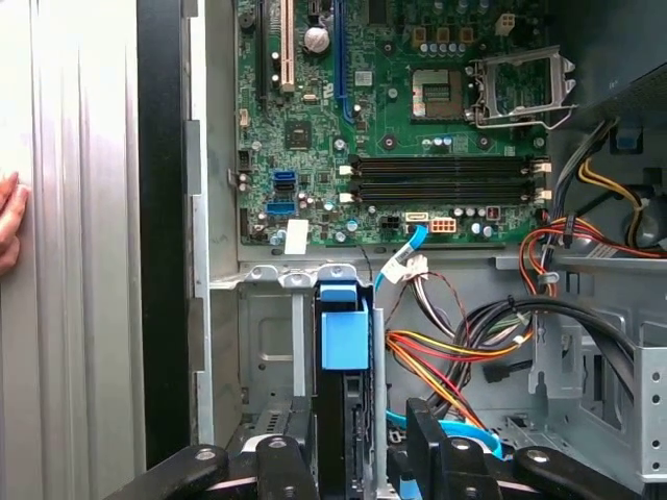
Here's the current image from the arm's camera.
Prompt: Estimate the distance between the camera and the disk near column 344, row 406. Use inches. Tell me briefly.
Response: That's 7.6in.

Prompt: I'm checking: the surface at column 575, row 234 further than 8in from the camera? Reply YES or NO.
Response: YES

Prompt: In terms of depth, which comes first from the camera: the surface at column 331, row 400 or the surface at column 19, row 321? Tell me briefly.
Response: Looks like the surface at column 331, row 400.

Prompt: Who's closer to the camera, the surface at column 541, row 364 or the surface at column 503, row 259? Tell me briefly.
Response: The surface at column 541, row 364 is in front.

Prompt: I want to know how far the surface at column 482, row 258 is from the camera. Use inches. Tell me briefly.
Response: 13.3in, roughly.

Prompt: From this vantage point, how far off is the surface at column 199, row 165, in inches? Tell me briefly.
Response: Roughly 6.9in.

Prompt: What's the straight distance from the surface at column 503, row 259 over to the surface at column 19, row 321, in inches? Tell me briefly.
Response: Somewhere around 16.0in.

